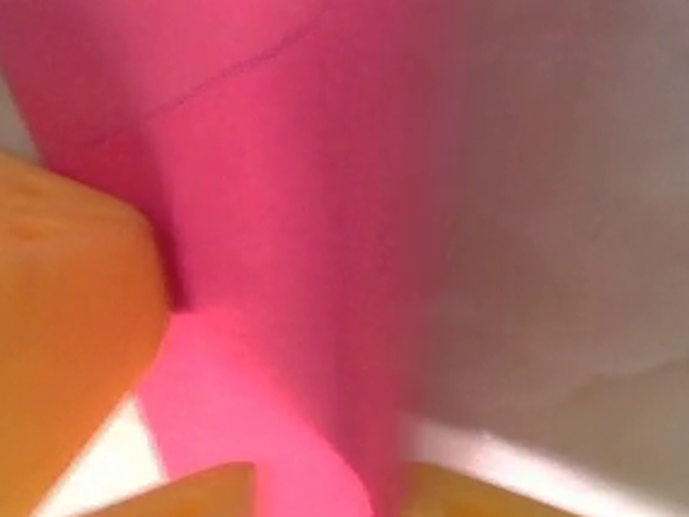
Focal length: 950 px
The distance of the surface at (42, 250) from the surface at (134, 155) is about 2.0 centimeters.
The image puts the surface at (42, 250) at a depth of 9.2 centimeters.
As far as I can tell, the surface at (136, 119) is 10.6 centimeters from the camera.
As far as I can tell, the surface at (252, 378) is 11.4 centimeters from the camera.
